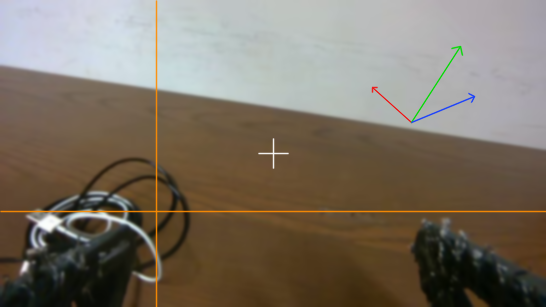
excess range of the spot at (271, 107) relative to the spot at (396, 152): 11.1 cm
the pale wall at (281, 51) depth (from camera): 54.8 cm
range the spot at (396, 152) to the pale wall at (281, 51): 29.0 cm
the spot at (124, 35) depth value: 58.3 cm
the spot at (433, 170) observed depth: 45.6 cm
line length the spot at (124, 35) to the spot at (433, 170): 65.5 cm
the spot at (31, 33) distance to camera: 62.2 cm
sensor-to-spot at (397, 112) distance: 57.9 cm
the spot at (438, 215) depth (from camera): 36.3 cm
